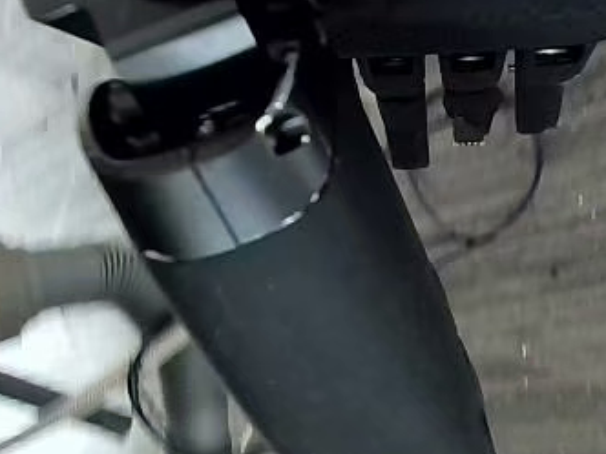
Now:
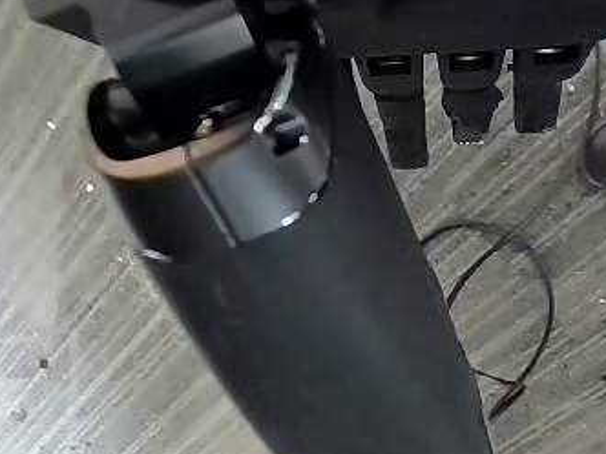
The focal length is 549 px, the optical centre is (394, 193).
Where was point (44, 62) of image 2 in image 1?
out of view
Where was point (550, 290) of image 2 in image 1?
[542, 176]
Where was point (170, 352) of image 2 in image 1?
hidden
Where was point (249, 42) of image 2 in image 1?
on the gripper
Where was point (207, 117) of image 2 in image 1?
on the gripper
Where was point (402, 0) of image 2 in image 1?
on the gripper
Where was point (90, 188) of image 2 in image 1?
out of view
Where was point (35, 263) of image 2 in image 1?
out of view
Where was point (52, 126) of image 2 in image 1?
out of view
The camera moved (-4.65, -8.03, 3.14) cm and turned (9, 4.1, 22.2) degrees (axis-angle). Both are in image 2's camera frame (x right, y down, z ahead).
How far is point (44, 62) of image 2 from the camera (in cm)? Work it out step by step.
In image 1: out of view, so can't triangulate
Estimated depth ~ 74.6 cm
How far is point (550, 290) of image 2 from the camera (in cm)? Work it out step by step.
In image 1: (542, 176)
Lens distortion: small
Without the rotation = (542, 176) rotated by (-9, -4.1, -22.2) degrees = (501, 213)
Shift in y = 213 - 290 = -77 px
Pixels from centre = 213 - 193 = 20 px
Depth = (focal length * move down - pixels from centre * move ahead) / shift = (549 * (-8.03) - 20 * 3.14) / (-77) = (-4408.47 - 62.8) / (-77) = -4471.27 / (-77) = 58.1 cm
